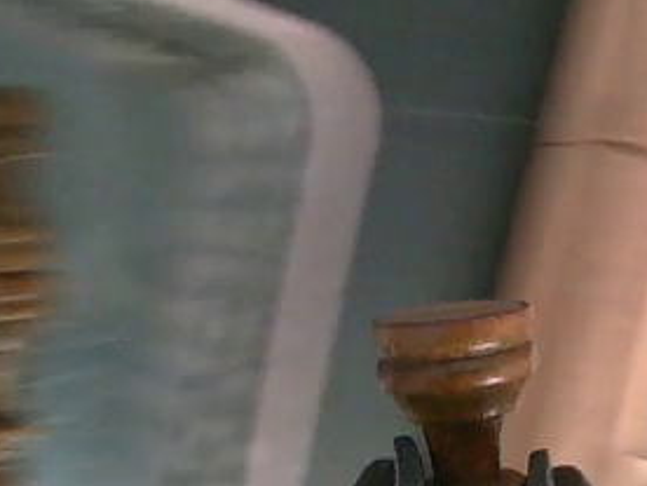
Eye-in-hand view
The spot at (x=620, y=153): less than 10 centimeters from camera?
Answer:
No.
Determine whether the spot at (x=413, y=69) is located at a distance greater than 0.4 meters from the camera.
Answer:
No.
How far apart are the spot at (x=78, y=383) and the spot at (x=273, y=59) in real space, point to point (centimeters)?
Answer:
6.5
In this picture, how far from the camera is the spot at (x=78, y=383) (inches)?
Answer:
6.4
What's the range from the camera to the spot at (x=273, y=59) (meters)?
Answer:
0.170
